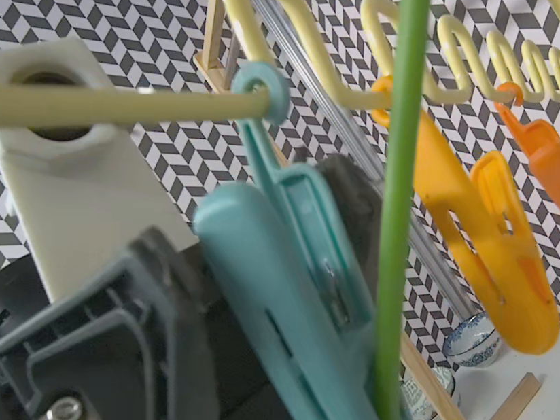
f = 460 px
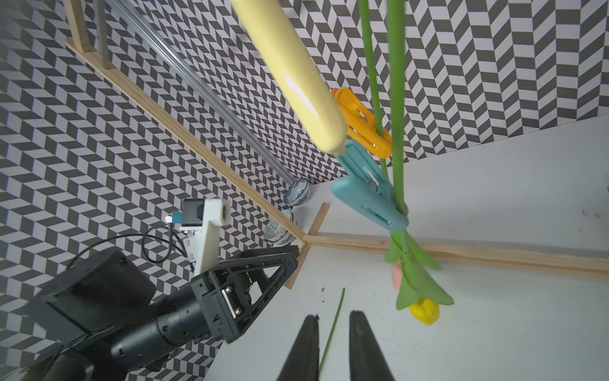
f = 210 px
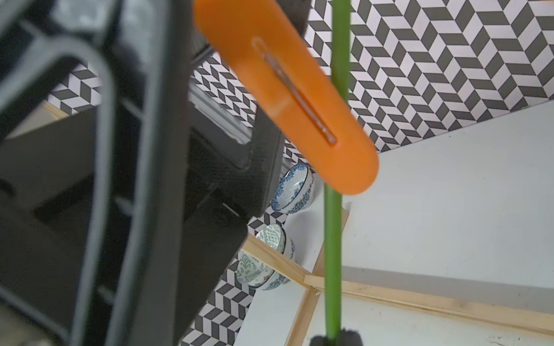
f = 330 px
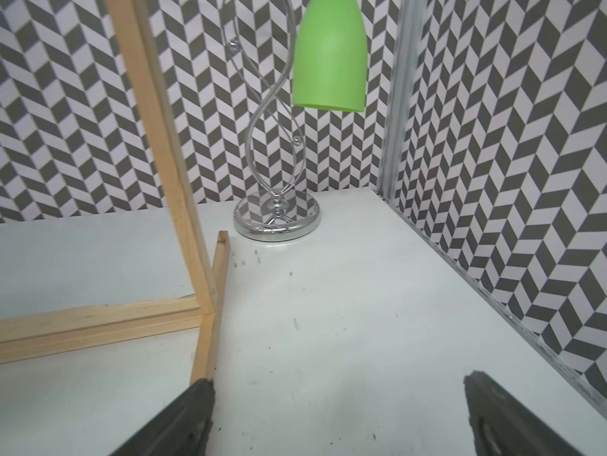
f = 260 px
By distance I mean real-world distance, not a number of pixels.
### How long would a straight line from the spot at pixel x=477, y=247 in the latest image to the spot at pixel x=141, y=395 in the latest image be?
Around 0.425 m

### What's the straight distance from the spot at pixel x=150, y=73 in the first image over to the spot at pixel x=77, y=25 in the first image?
Around 0.125 m

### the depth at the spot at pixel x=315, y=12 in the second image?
Around 0.423 m

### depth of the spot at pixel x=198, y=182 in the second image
Around 0.696 m

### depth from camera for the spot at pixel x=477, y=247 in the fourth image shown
Around 0.354 m

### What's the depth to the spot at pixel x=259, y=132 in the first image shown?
Around 0.087 m

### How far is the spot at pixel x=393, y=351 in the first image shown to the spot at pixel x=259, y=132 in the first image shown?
Around 0.044 m

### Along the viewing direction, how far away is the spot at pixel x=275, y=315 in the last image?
Around 0.271 m

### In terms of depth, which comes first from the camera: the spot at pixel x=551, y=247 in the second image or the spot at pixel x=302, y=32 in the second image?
The spot at pixel x=551, y=247 in the second image

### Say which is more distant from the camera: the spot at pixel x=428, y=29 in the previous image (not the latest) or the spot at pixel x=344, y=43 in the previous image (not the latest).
The spot at pixel x=428, y=29 in the previous image (not the latest)

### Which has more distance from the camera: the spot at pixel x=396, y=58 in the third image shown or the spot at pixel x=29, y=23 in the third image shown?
The spot at pixel x=396, y=58 in the third image shown

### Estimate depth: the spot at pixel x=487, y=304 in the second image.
Around 0.307 m

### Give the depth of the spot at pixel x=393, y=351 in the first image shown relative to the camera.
Around 0.075 m

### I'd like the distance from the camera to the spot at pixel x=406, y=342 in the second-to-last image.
Around 0.360 m

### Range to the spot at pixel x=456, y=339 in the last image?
Around 0.244 m

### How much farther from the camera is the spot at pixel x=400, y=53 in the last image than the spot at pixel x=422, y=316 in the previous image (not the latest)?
0.085 m

